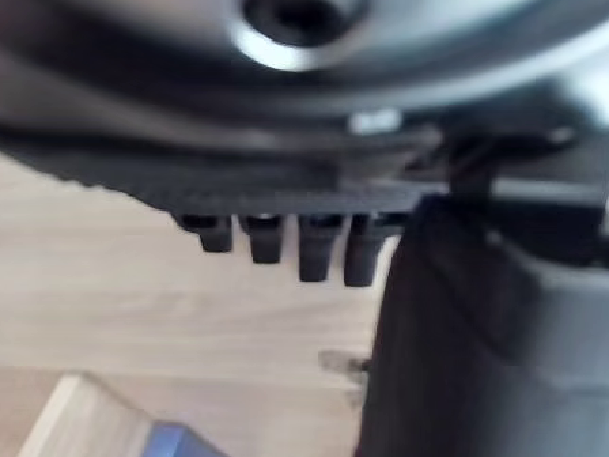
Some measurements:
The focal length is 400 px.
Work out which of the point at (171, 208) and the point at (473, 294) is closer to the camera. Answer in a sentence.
Comparing the point at (171, 208) with the point at (473, 294), the nearer to the camera is the point at (473, 294).

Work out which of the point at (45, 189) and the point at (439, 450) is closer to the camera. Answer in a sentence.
Comparing the point at (45, 189) with the point at (439, 450), the nearer to the camera is the point at (439, 450).

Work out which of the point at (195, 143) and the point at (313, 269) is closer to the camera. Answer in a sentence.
Comparing the point at (195, 143) with the point at (313, 269), the nearer to the camera is the point at (195, 143).

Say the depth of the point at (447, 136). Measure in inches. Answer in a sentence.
The distance between the lens and the point at (447, 136) is 2.1 inches.

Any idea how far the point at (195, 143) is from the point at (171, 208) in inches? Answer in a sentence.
Between the point at (195, 143) and the point at (171, 208), the distance is 1.3 inches.

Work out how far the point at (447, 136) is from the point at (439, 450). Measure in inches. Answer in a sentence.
The estimated distance from the point at (439, 450) to the point at (447, 136) is 1.5 inches.

